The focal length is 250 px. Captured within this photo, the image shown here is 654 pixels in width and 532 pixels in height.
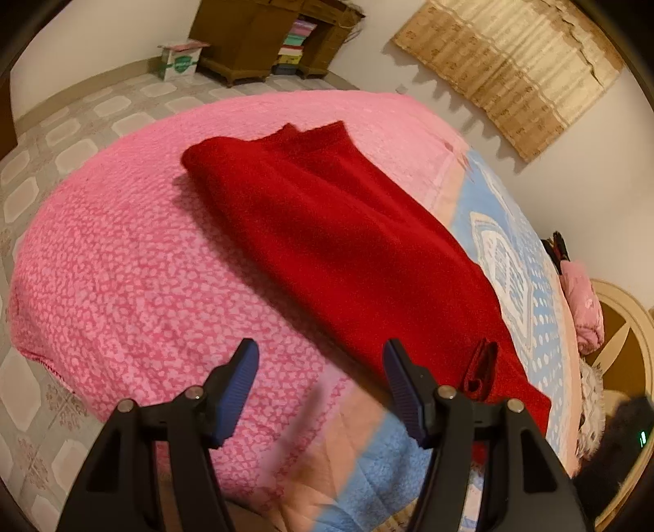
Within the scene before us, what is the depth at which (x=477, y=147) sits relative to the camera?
1.605 meters

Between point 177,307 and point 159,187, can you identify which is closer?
point 177,307

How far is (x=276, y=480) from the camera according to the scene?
0.123 metres

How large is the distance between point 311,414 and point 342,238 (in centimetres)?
12.3

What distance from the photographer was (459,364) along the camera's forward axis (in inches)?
8.72

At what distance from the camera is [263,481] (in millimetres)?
118

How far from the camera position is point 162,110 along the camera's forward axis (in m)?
0.787

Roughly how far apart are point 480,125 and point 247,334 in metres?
2.308

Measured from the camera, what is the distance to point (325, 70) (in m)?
1.680

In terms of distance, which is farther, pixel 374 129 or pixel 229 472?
pixel 374 129

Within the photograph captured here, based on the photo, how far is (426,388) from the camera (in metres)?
0.080

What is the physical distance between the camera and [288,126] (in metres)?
0.191

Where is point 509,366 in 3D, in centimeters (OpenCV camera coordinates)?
(25.2, 11.5, 24.6)

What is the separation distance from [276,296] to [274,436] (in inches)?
3.68

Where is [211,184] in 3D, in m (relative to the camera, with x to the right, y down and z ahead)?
(-0.065, -0.057, 0.133)

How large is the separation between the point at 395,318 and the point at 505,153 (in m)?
2.264

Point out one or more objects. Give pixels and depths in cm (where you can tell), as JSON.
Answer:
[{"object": "tiled floor", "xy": [40, 163]}, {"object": "brown wooden cabinet", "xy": [260, 37]}, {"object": "red pants", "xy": [328, 228], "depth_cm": 16.4}, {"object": "headboard", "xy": [629, 323]}, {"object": "pink blanket", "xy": [122, 267], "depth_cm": 12.0}, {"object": "cardboard box", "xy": [180, 60]}]

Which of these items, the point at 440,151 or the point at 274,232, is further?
the point at 440,151
